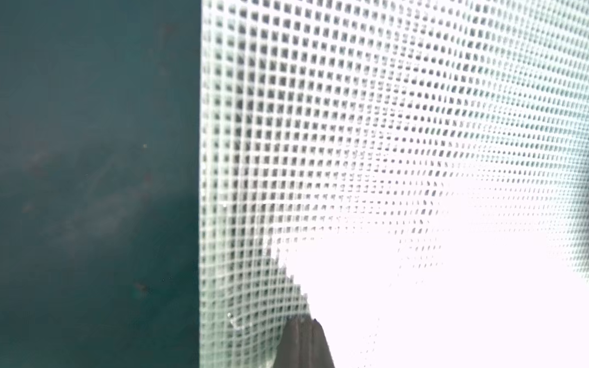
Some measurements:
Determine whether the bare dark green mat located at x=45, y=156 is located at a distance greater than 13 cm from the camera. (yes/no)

No.

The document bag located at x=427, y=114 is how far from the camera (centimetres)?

I'd say 8.5 cm.

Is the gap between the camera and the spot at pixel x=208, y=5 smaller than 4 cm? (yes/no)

No.

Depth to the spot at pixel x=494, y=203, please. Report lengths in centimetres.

Close to 9.9 cm.

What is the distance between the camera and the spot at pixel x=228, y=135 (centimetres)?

Roughly 7.4 cm from the viewpoint.

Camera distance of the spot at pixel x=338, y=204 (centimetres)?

About 8.6 cm.

